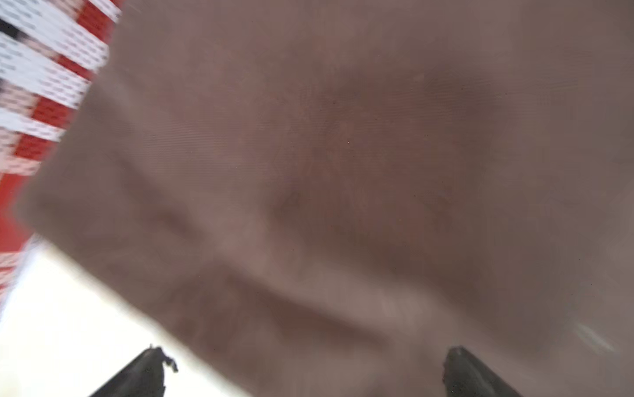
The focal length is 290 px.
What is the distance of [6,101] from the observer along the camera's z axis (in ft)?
0.666

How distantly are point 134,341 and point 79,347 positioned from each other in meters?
0.042

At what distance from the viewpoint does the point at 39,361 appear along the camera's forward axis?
0.623ft

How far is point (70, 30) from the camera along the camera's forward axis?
0.222 m

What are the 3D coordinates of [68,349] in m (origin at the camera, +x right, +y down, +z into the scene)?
(-0.165, 0.094, 0.187)

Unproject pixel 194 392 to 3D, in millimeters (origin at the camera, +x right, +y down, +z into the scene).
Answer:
(-73, 108, 172)

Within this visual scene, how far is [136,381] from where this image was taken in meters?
0.082

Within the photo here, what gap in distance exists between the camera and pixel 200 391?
0.171 metres

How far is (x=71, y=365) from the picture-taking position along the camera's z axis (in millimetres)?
186

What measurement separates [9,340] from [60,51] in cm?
20.3

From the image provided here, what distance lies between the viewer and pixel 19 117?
21.4 centimetres

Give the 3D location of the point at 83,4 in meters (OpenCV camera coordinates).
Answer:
(-0.185, -0.143, 0.223)

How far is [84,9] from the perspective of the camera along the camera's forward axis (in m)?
0.225

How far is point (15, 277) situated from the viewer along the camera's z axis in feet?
0.848
